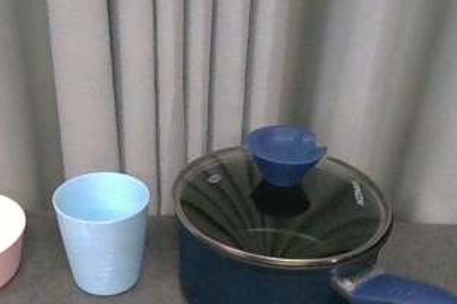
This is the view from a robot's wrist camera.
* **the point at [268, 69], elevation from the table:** 161 mm
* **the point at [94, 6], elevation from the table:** 212 mm
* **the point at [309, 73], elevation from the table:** 147 mm
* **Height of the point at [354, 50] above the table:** 177 mm
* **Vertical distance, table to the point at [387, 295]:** 86 mm
